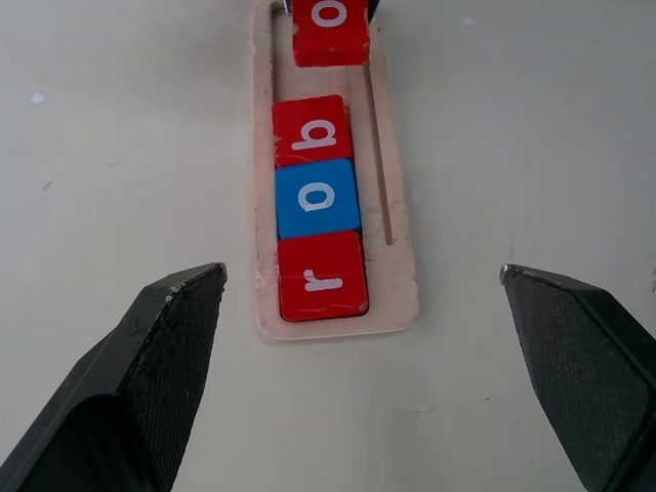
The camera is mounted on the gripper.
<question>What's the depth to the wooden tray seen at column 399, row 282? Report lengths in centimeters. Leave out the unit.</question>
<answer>15.0</answer>
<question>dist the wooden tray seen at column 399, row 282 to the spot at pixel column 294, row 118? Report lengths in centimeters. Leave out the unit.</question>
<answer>8.0</answer>
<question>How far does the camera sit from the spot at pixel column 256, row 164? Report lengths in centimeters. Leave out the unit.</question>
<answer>16.9</answer>
